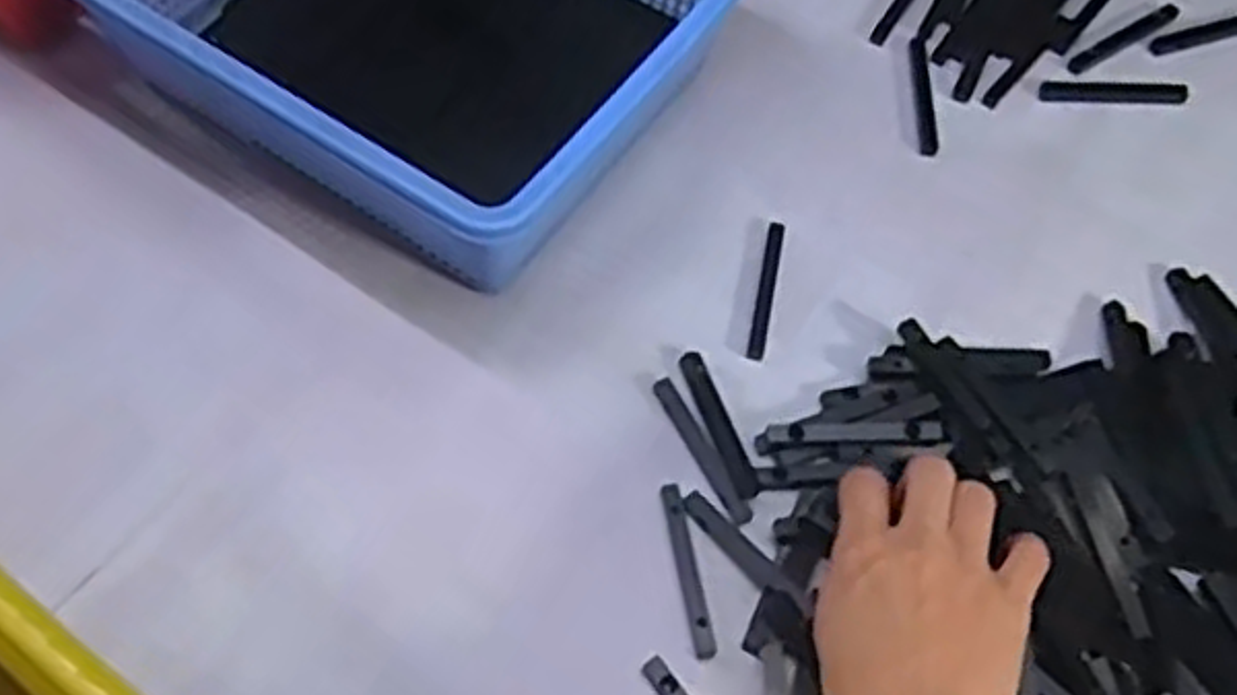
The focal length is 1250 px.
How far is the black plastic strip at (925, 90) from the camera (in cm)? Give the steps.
Edge pixels: (915, 36), (929, 157)
True size ≈ 6.5 cm
Apparent size = sqrt((929 - 915)^2 + (157 - 36)^2) = 122 px
Depth = focal length * true size / apparent size = 1250 * 6.5 / 122 = 66.6 cm
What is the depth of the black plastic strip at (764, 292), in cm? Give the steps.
Edge pixels: (777, 222), (753, 361)
True size ≈ 6.9 cm
Apparent size = sqrt((777 - 753)^2 + (361 - 222)^2) = 141 px
Depth = focal length * true size / apparent size = 1250 * 6.9 / 141 = 61.2 cm
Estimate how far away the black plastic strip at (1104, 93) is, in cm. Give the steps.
Edge pixels: (1037, 92), (1188, 95)
True size ≈ 8.0 cm
Apparent size = sqrt((1188 - 1037)^2 + (95 - 92)^2) = 151 px
Depth = focal length * true size / apparent size = 1250 * 8.0 / 151 = 66.2 cm
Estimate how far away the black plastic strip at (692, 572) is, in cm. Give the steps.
Edge pixels: (668, 484), (707, 661)
True size ≈ 7.7 cm
Apparent size = sqrt((707 - 668)^2 + (661 - 484)^2) = 181 px
Depth = focal length * true size / apparent size = 1250 * 7.7 / 181 = 53.2 cm
